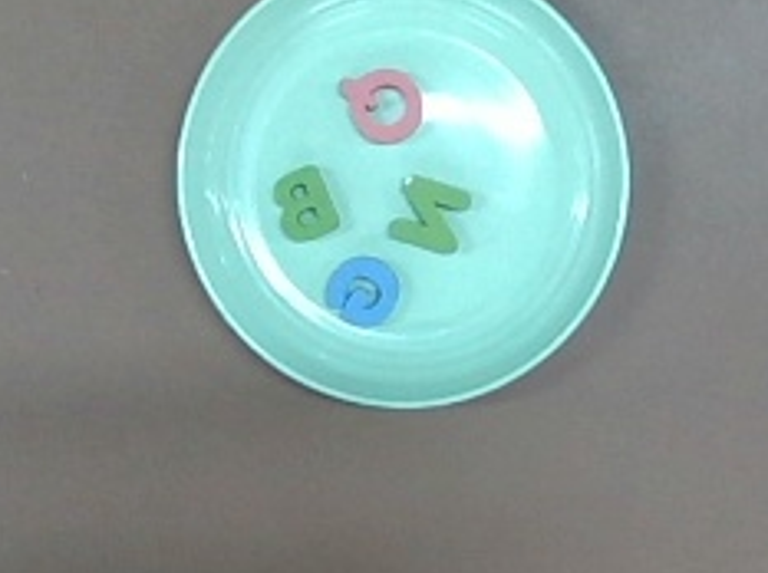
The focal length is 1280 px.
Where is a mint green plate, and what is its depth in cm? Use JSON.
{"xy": [407, 232], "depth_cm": 58.0}
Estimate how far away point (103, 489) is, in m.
0.610
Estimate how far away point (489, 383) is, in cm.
57.1
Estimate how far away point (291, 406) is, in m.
0.601
